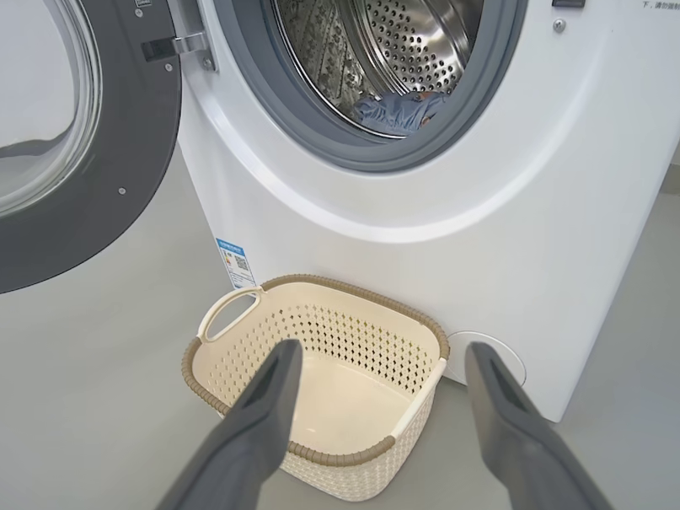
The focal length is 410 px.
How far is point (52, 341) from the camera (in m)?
0.674
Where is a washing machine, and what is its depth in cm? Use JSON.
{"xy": [466, 206], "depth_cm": 38.6}
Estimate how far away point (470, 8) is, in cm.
56.2
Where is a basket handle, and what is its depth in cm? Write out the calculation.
Position in the image: (256, 291)
Opposite edges: (197, 336), (259, 286)
Size in pixels = sqrt((259 - 197)^2 + (336 - 286)^2) = 80 px
Actual size ≈ 9.6 cm
Distance from the camera = focal length * actual size / size in pixels = 410 * 9.6 / 80 = 49.2 cm
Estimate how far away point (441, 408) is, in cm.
50.9
